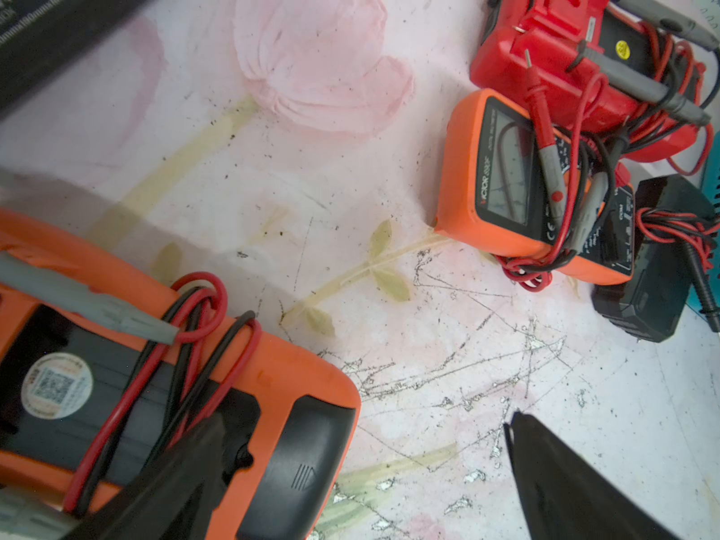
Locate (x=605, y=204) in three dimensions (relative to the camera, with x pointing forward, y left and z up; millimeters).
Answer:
(173, -144, 36)

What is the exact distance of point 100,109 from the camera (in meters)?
0.147

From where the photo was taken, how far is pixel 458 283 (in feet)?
0.681

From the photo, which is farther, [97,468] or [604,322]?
[604,322]

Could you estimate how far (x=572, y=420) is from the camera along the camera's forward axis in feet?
0.775

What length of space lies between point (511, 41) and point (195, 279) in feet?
0.738

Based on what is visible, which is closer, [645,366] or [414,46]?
[414,46]

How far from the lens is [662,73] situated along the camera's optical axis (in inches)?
7.73

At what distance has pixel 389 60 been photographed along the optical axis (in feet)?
0.649

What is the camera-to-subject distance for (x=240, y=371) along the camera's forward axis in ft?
0.378

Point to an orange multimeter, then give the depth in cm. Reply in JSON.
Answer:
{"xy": [128, 373], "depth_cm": 11.1}

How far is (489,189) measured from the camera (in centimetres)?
16.3

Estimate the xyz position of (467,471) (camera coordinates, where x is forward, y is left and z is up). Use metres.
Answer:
(0.203, -0.072, -0.126)

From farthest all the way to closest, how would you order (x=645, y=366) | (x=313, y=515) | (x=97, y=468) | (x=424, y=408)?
1. (x=645, y=366)
2. (x=424, y=408)
3. (x=313, y=515)
4. (x=97, y=468)

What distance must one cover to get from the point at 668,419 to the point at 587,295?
0.147 metres

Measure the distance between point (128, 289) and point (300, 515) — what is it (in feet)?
0.351

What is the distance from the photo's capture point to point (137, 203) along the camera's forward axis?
15.0cm

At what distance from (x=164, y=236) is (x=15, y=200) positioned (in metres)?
0.057
